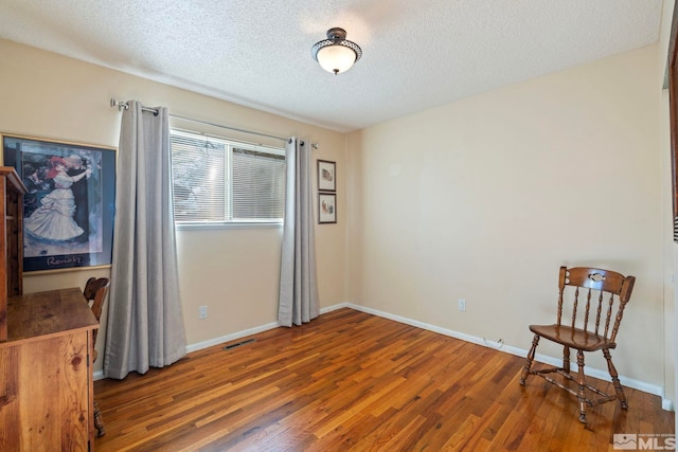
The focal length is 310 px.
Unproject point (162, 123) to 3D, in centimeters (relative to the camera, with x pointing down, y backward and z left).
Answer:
(-87, -263, 149)

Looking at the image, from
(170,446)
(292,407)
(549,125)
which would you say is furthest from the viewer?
(549,125)

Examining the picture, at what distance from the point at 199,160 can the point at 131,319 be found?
1.51 meters

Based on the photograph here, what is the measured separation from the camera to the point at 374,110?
3.50 meters

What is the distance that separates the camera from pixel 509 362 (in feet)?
8.85

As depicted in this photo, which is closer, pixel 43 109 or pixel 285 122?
pixel 43 109

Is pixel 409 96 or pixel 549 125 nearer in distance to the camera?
pixel 549 125

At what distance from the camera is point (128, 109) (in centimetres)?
248

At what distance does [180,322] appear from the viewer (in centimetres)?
277

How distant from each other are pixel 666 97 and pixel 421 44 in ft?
5.25

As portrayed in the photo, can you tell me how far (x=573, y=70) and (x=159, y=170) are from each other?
3484 mm

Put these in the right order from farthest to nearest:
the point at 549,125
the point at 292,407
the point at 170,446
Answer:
the point at 549,125
the point at 292,407
the point at 170,446

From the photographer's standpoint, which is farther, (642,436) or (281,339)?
(281,339)

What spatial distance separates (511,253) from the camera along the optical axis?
2.89 metres

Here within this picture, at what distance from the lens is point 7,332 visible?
1351 mm

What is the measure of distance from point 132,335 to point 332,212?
2.55 metres

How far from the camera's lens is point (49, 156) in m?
2.22

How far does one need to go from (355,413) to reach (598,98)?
2917mm

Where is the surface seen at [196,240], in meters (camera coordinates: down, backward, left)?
(0.14, -2.98, 1.36)

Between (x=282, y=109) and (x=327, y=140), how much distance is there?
0.85 m

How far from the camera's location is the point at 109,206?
244 cm

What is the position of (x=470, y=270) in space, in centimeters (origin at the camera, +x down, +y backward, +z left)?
(45, -316, -133)

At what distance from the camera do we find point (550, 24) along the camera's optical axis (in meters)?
1.96
